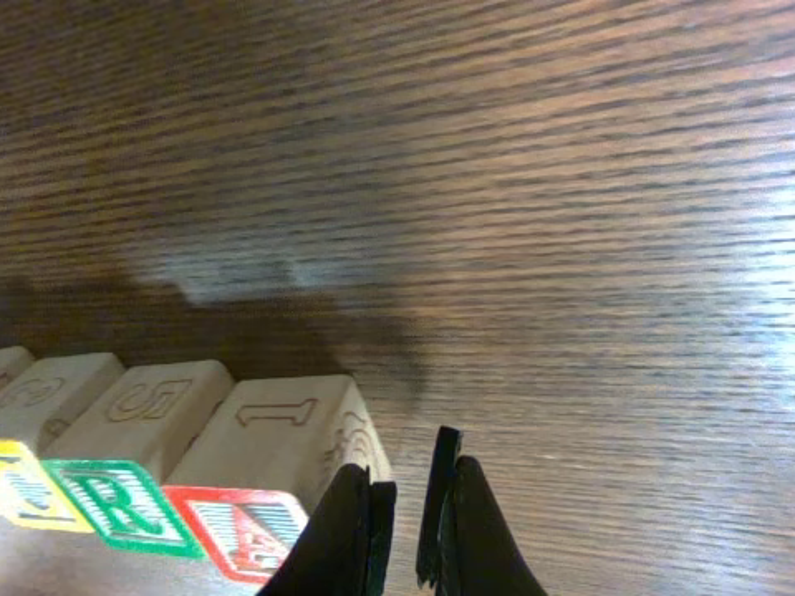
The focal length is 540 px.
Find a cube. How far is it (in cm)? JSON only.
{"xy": [0, 439], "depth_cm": 11.3}
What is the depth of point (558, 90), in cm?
7.2
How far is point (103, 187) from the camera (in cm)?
10.5
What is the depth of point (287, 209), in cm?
9.5
